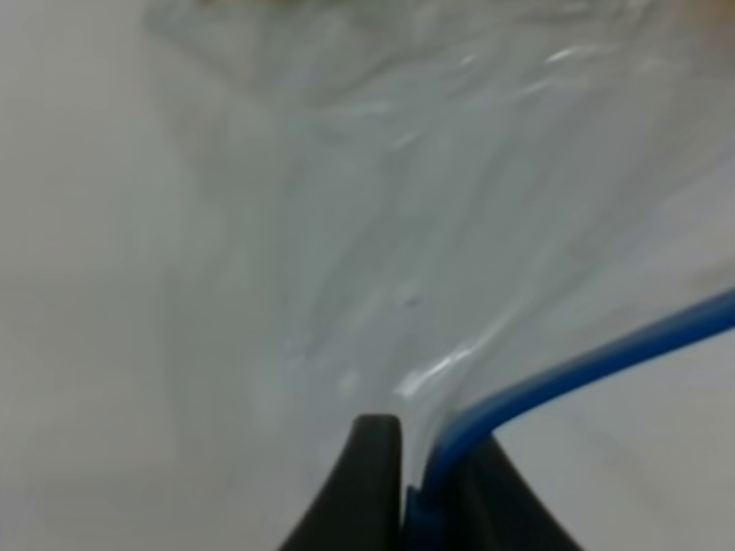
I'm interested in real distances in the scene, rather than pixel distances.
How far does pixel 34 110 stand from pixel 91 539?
0.11m

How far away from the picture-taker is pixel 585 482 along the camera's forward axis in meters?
0.17

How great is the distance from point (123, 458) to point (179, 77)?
0.09 meters

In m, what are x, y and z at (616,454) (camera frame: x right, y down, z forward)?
(0.051, 0.036, 0.168)

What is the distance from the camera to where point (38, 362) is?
209 mm

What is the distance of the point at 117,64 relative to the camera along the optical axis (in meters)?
0.21

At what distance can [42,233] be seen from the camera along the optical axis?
211mm

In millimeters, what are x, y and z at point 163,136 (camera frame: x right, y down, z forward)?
(-49, -34, 201)

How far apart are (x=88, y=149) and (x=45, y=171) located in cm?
1.3

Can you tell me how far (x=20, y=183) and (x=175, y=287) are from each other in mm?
52

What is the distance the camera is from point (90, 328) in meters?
0.20

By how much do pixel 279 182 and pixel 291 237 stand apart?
1.3 cm

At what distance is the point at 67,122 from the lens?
21.0 cm

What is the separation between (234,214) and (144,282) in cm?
2.9

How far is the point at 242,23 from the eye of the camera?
0.20m

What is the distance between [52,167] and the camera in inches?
8.31

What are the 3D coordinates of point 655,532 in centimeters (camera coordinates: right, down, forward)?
(5.8, 5.1, 16.5)

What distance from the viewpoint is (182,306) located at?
0.20m
